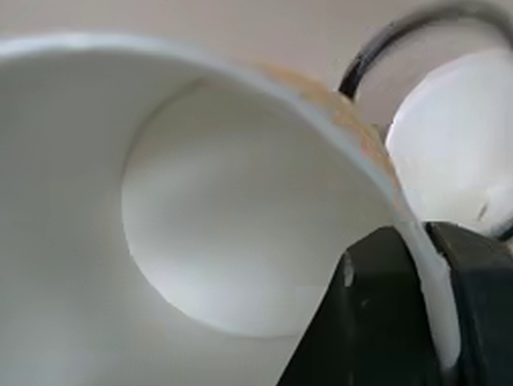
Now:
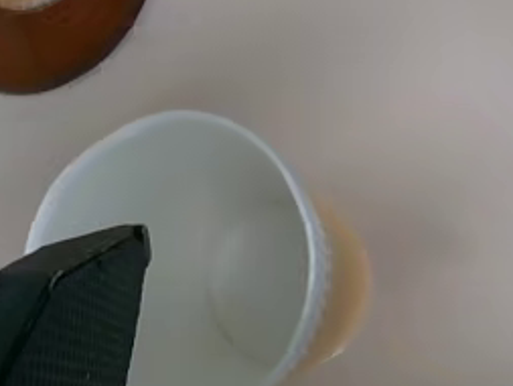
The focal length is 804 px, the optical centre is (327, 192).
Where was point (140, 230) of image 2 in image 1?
on the gripper
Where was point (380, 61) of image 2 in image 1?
out of view
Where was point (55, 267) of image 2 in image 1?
on the gripper
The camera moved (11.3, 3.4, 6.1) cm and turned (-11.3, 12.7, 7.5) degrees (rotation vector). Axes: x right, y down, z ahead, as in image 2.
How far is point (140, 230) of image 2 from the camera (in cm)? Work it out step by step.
In image 1: it moves with the camera, so can't triangulate
Estimated depth ≈ 10.4 cm
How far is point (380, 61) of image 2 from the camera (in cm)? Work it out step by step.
In image 1: out of view, so can't triangulate
Estimated depth ≈ 26.3 cm
